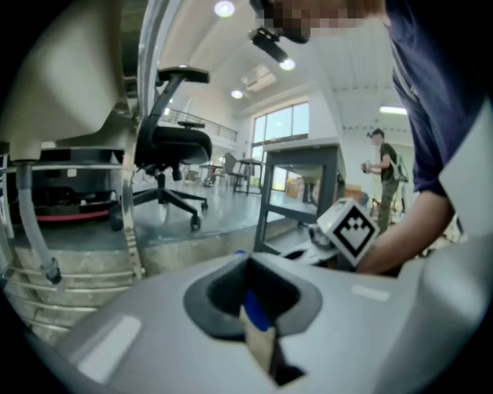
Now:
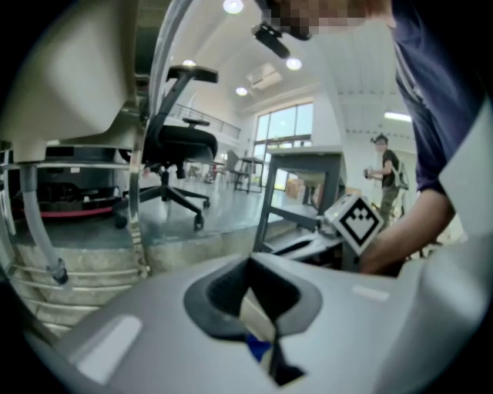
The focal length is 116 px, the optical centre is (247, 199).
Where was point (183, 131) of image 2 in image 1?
[177, 131]
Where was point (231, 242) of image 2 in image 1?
[230, 243]
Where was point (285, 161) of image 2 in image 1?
[281, 158]
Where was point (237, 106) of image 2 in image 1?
[233, 109]
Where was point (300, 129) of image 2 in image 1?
[297, 129]
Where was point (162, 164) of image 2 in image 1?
[158, 166]
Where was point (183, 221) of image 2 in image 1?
[181, 222]
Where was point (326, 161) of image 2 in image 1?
[322, 154]
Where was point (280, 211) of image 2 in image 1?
[279, 208]
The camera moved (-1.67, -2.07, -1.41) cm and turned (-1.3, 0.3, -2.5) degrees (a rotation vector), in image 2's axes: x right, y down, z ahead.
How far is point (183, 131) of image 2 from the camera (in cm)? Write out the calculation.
Same point in image 1: (177, 131)
Lens distortion: too large to triangulate
Depth ≈ 41.0 cm
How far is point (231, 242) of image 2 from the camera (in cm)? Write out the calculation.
Same point in image 1: (230, 243)
Lens distortion: small
Without the rotation = (230, 243) rotated by (1.3, -0.3, 2.5) degrees = (228, 239)
Disparity in x = 228 − 231 = -3 px, too small to triangulate
Depth ≈ 60.1 cm
